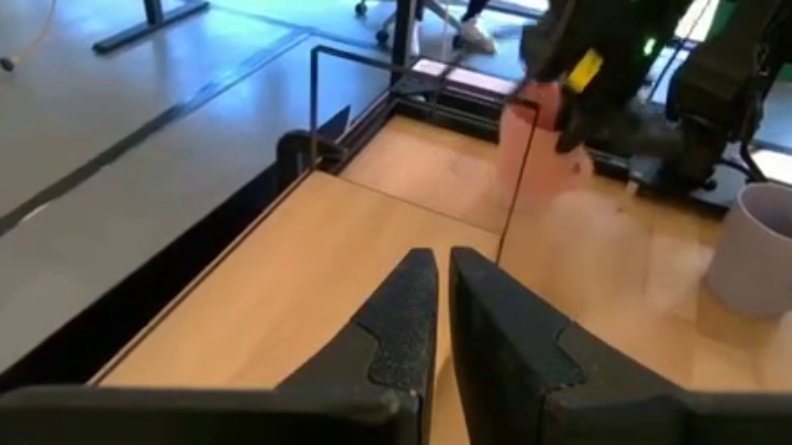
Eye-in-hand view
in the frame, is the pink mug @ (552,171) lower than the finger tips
no

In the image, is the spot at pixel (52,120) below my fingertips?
no

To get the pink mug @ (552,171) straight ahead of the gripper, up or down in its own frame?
down

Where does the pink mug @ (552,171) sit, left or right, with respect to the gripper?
right

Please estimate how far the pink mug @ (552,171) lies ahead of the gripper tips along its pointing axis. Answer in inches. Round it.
roughly 16 inches

